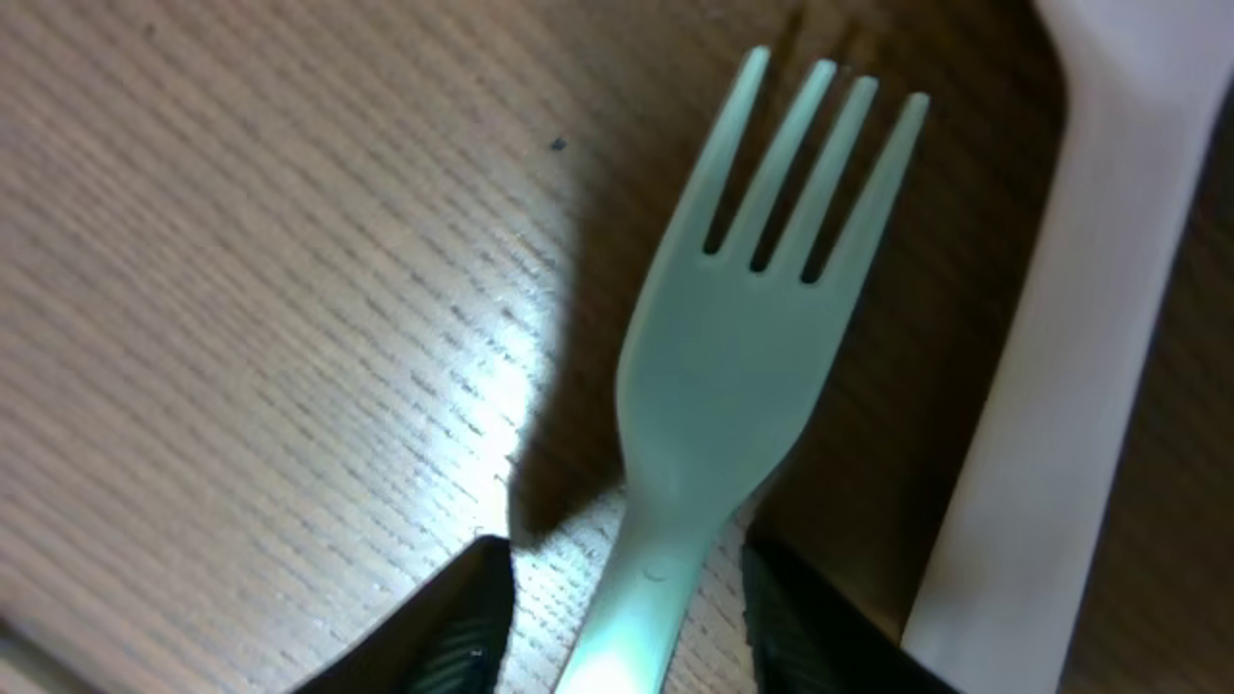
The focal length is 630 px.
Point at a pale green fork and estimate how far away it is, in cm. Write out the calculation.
Pixel: (735, 334)
Opposite edges: (624, 348), (807, 419)
Apparent size = sqrt((807 - 624)^2 + (419 - 348)^2) = 196 px
Actual size ≈ 2.6 cm
Depth = focal length * actual size / apparent size = 630 * 2.6 / 196 = 8.4 cm
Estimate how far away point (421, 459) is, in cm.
10.0
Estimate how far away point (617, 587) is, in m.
0.094
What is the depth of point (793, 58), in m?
0.073
